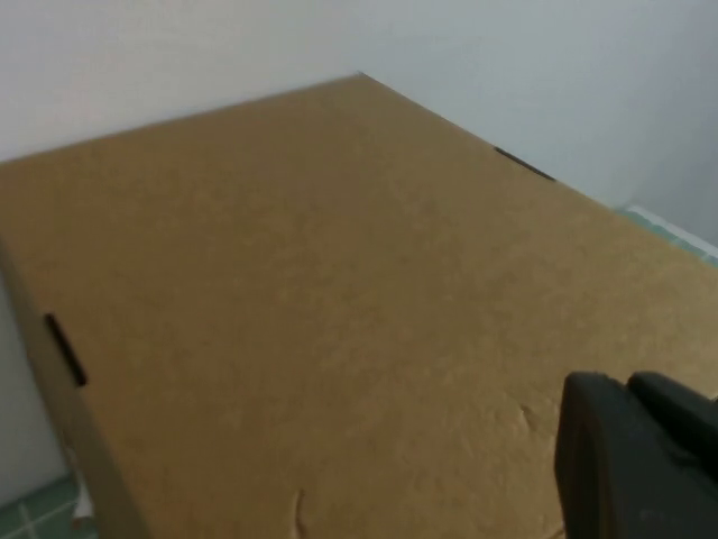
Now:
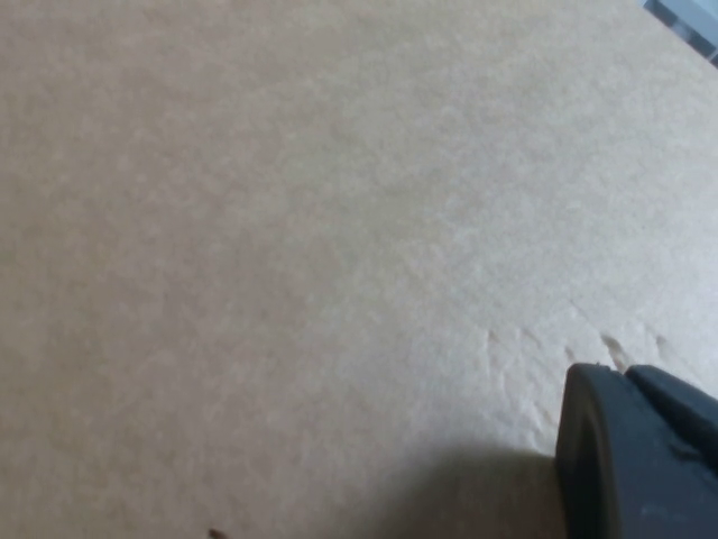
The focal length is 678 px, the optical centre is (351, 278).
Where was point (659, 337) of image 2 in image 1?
hidden
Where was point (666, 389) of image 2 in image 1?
on the gripper
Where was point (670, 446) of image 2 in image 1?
on the gripper
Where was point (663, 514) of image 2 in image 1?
on the gripper
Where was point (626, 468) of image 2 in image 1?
on the gripper
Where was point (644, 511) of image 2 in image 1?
on the gripper
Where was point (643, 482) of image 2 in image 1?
on the gripper
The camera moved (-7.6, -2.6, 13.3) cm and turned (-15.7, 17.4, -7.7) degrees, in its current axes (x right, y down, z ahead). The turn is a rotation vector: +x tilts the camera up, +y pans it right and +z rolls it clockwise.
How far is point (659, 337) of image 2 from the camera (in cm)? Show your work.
Match in image 1: hidden, so can't triangulate
Depth by eye ≈ 16.3 cm
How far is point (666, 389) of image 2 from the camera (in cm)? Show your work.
Match in image 1: it moves with the camera, so can't triangulate
Depth by eye ≈ 10.4 cm
